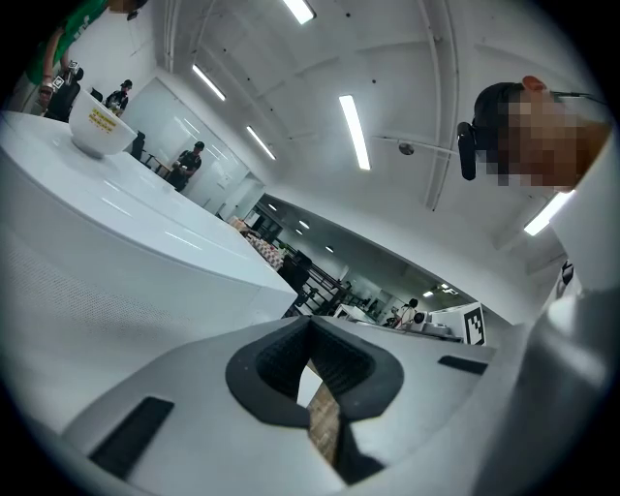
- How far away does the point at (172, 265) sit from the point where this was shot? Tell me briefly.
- 0.1 m.
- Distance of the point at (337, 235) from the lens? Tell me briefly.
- Estimated at 4.9 m.
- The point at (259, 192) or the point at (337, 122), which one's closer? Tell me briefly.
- The point at (337, 122), I think.
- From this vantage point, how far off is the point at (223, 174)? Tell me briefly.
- About 4.2 m.
